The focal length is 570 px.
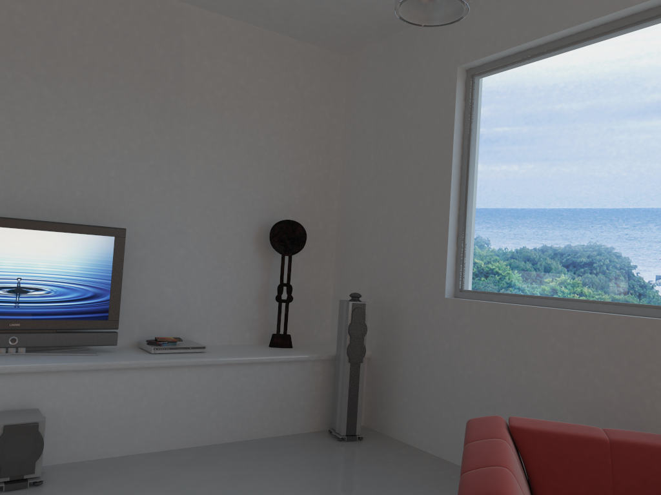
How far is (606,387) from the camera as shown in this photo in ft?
10.8

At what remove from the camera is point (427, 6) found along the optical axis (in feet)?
10.1

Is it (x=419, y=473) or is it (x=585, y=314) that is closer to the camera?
(x=585, y=314)

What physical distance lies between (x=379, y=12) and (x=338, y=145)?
1.36 m

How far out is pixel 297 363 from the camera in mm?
4686

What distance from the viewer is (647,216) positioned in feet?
10.8

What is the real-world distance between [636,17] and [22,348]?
4.46 m

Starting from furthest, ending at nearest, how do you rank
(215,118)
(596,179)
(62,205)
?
(215,118), (62,205), (596,179)

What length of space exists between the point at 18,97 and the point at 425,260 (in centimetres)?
325

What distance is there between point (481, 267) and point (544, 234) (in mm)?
574

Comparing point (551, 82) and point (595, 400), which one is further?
point (551, 82)

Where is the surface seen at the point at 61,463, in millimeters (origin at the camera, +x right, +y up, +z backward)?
(-1730, -1393, -3683)

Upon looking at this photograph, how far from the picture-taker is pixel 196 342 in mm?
4633

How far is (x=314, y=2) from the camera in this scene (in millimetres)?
4608

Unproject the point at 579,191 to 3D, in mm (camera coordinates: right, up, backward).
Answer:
(1595, 358, -3668)

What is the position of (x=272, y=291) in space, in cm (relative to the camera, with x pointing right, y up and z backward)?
(-53, -40, -524)

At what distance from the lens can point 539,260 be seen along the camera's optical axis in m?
3.87

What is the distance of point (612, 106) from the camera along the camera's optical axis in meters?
3.53

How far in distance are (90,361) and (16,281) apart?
0.75 m

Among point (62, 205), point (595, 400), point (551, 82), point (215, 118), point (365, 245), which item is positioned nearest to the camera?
point (595, 400)

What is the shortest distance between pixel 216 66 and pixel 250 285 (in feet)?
6.33

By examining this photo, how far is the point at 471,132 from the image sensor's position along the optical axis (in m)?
4.45

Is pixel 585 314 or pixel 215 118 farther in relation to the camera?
pixel 215 118
